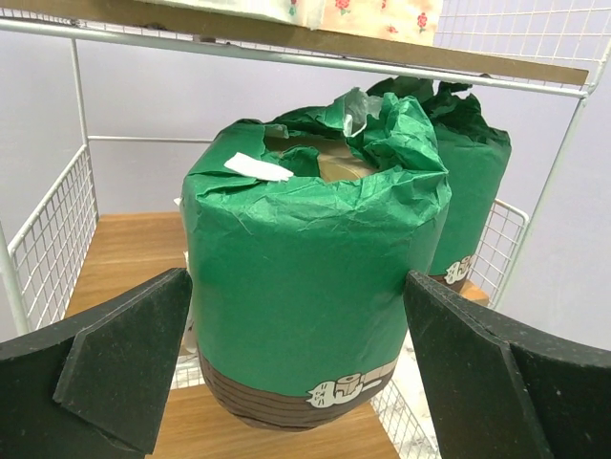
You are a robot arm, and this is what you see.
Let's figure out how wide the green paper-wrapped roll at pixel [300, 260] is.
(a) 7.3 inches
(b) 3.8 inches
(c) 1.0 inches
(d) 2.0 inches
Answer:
b
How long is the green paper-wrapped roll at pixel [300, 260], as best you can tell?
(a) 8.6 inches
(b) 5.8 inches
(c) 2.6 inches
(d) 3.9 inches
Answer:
b
